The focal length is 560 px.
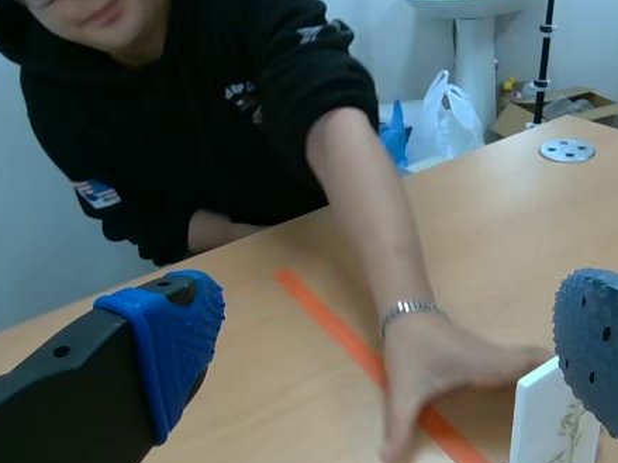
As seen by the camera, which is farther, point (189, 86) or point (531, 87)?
point (531, 87)

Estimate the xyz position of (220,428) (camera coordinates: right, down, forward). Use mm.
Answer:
(-71, 158, 439)

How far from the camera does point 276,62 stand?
0.632 m

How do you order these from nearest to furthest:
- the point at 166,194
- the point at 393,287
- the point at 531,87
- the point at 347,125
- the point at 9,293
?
the point at 393,287 → the point at 347,125 → the point at 166,194 → the point at 9,293 → the point at 531,87

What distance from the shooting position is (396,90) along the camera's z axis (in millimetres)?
2669

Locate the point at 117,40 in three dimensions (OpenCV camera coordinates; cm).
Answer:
(-18.3, -18.4, 55.5)

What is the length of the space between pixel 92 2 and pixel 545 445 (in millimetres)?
504

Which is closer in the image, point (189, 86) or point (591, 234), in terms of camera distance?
point (591, 234)

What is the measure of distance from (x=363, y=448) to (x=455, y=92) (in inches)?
76.16

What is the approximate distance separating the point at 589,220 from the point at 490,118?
7.103ft

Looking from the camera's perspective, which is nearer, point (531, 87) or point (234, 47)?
point (234, 47)

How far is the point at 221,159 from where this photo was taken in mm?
741

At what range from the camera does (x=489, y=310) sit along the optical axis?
0.517 meters

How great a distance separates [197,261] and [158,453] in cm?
27.5

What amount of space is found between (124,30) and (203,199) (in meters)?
0.289

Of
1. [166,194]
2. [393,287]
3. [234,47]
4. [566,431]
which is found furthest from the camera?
[166,194]

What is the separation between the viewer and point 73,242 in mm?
1050

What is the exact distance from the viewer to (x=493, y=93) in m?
2.620

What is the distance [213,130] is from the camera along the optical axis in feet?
2.322

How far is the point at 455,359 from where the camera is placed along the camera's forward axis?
0.403 metres

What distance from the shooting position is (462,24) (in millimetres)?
2454

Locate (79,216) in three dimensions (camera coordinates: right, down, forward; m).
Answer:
(-0.420, -0.027, 1.045)

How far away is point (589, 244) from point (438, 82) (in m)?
1.654
